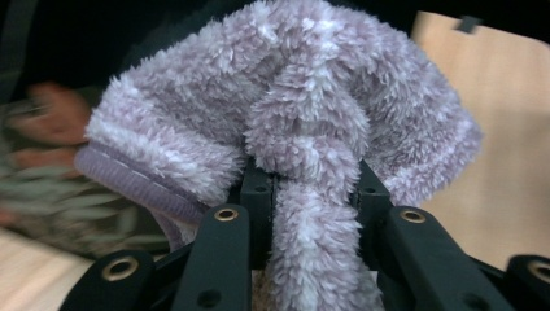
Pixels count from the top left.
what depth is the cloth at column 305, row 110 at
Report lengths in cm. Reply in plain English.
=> 8.3 cm from the camera.
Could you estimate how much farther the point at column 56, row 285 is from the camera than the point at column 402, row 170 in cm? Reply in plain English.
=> Approximately 4.2 cm.
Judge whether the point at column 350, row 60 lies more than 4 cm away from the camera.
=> Yes.
